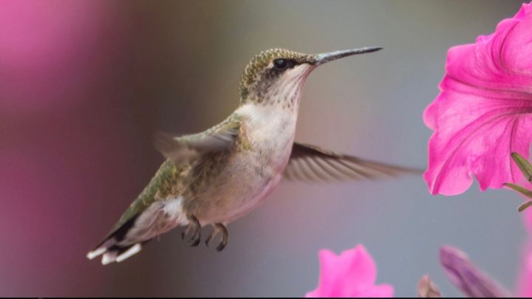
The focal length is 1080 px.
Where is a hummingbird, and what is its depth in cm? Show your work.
Pixel: (235, 160)
Opposite edges: (89, 258), (379, 49)
Size in the image = sqrt((379 - 89)^2 + (258 - 49)^2) = 357 px
Real size ≈ 8.5 cm
Distance from the camera = focal length * real size / size in the image = 1080 * 8.5 / 357 = 25.7 cm
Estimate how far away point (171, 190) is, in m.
0.272
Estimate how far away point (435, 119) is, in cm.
25.1
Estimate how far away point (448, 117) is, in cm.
25.3
